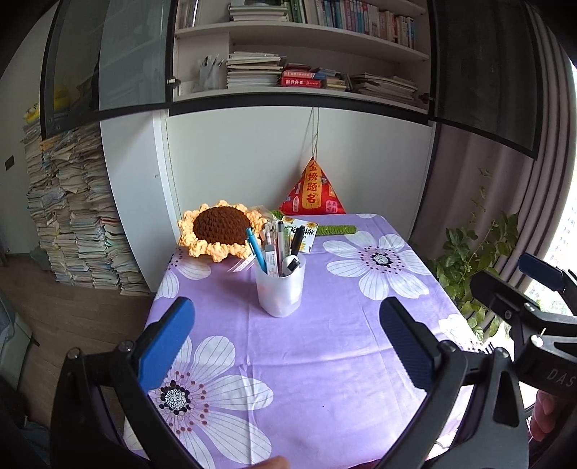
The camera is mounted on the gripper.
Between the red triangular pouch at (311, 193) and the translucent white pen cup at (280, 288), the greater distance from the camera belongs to the red triangular pouch.
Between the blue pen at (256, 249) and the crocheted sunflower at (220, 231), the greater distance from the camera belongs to the crocheted sunflower.
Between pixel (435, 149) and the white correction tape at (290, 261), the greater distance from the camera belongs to pixel (435, 149).
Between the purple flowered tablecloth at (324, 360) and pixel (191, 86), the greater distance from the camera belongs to pixel (191, 86).
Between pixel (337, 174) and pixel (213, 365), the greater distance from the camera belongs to pixel (337, 174).
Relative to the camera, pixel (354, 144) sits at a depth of 29.1 in.
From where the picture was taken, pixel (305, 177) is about 27.5 in away.
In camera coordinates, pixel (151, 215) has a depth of 27.5 in.
